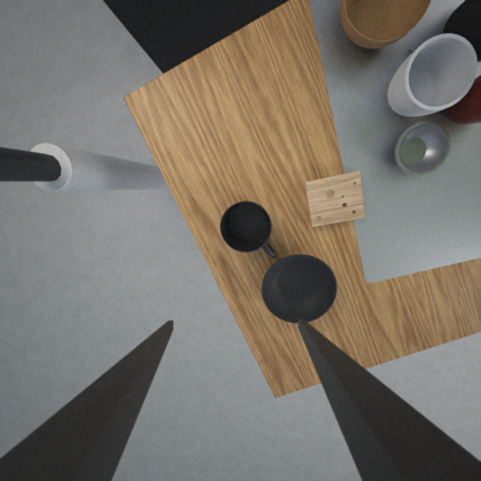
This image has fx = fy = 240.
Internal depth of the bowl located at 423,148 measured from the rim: 2.7 centimetres
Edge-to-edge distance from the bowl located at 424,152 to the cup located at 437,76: 0.9 centimetres
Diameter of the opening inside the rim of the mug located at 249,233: 8.4 centimetres
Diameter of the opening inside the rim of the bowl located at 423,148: 7.7 centimetres
